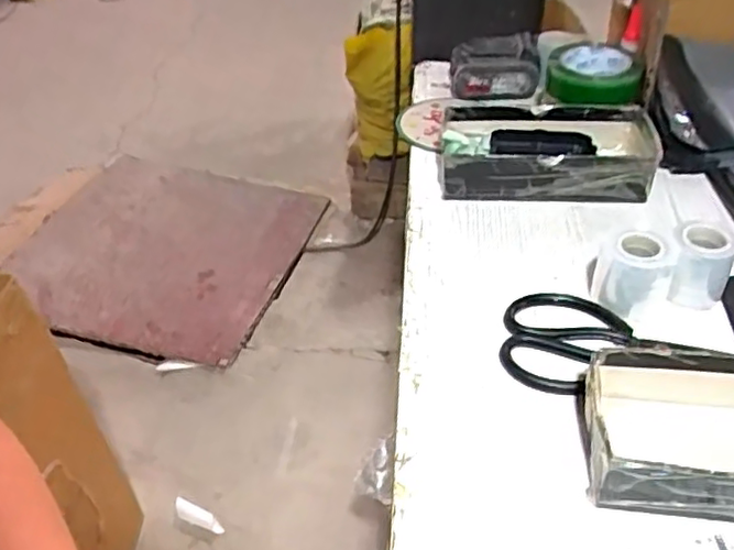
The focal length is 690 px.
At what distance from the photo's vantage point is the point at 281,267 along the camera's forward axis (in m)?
1.908

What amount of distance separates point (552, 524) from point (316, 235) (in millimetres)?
1615

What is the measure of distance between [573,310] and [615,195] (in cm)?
18.8

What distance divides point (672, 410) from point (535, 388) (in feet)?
0.343

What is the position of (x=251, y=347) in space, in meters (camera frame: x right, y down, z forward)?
(-0.276, 0.172, 1.658)

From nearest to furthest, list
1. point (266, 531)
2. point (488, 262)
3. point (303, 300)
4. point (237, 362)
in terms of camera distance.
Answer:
1. point (488, 262)
2. point (266, 531)
3. point (237, 362)
4. point (303, 300)

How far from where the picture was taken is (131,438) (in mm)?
1541

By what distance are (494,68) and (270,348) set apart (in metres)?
0.941

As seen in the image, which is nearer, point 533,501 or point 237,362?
point 533,501

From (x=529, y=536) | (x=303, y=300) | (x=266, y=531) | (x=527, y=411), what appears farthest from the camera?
(x=303, y=300)

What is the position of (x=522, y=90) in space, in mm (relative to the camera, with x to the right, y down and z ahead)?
(203, -242, 910)

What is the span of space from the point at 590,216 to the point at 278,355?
3.403 ft

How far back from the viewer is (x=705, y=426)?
0.535 meters

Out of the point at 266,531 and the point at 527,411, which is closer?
the point at 527,411

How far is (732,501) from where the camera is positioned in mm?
448

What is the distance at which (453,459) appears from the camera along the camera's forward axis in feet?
1.661

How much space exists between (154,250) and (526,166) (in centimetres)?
139.7

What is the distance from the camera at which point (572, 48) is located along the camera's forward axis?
0.856m

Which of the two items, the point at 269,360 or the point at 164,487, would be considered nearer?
the point at 164,487

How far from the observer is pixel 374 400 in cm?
158.0

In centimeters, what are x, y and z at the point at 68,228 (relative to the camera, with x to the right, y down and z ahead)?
(-82.8, -13.0, 193.0)

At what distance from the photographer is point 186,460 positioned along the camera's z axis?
1508 mm

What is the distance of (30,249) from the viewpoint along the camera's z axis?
187.6cm
